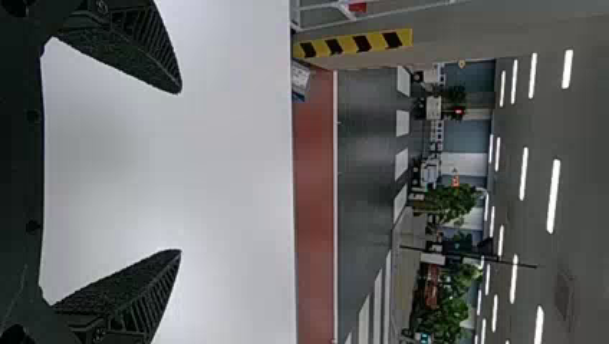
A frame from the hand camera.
Prompt: The spot at pixel <410, 185> and the spot at pixel <496, 306>: distance (m)? Just the number.
Response: 4.92

Prompt: The spot at pixel <437, 314> and the spot at pixel <599, 116>: distance (m)? Just the number.
Response: 8.09

Prompt: The spot at pixel <408, 32> and the spot at pixel <395, 311>: distance (m)? Just the number.
Response: 7.01

Prompt: In terms of depth, which comes first from the camera: the spot at pixel <408, 32> or the spot at pixel <599, 116>?
Response: spot at pixel <408, 32>

Prompt: depth of the spot at pixel <437, 314>
Answer in m. Just the number.
Response: 9.94

Prompt: Would you say the spot at pixel <395, 311> or the spot at pixel <496, 306> is farther from the camera?
Response: spot at pixel <496, 306>

